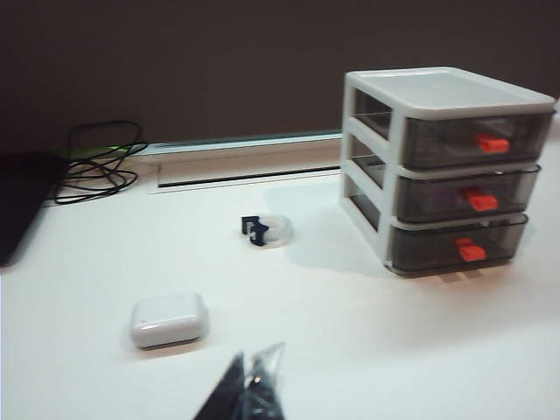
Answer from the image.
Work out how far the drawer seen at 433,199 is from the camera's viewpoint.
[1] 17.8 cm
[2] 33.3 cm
2
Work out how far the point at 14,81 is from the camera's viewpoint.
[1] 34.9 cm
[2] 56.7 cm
2
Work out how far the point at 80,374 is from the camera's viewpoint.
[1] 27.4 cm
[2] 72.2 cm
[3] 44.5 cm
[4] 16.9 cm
1
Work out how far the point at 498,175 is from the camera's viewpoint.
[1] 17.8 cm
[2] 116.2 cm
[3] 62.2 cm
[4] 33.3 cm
4
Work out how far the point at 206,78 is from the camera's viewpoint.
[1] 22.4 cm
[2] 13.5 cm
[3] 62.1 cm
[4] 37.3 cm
3
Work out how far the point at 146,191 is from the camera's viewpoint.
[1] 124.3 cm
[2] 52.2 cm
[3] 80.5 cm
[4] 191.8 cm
2
